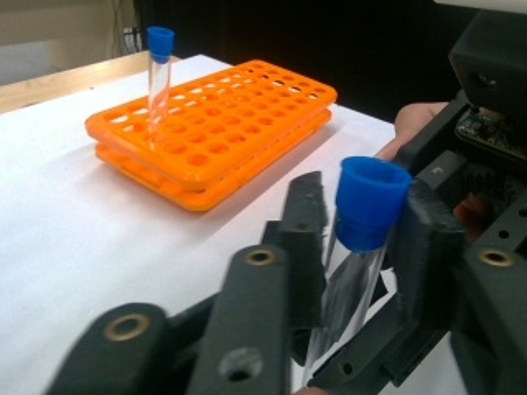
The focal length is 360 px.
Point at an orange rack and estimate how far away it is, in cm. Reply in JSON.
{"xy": [246, 111], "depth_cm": 34.8}
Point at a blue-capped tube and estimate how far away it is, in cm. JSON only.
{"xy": [162, 37], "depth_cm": 23.6}
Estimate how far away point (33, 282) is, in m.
0.221
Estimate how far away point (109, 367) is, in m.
0.049
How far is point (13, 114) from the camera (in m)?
0.358
